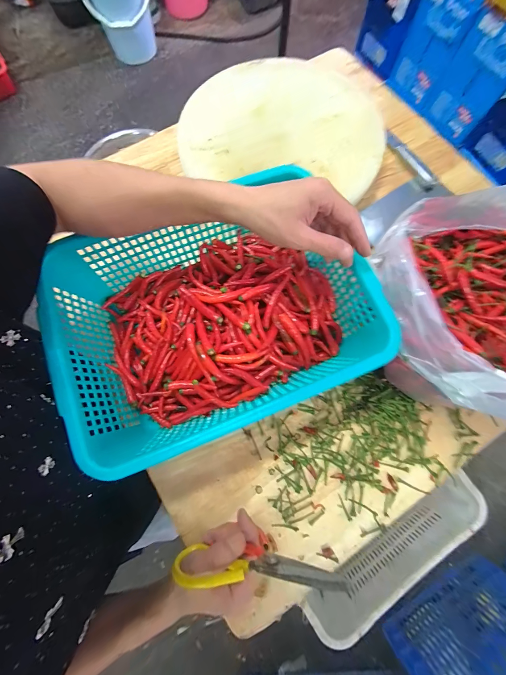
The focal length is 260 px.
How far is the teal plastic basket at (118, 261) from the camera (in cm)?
36.1
